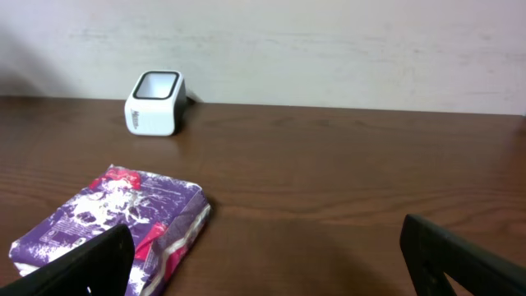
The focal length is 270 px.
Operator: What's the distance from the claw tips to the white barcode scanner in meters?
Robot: 0.423
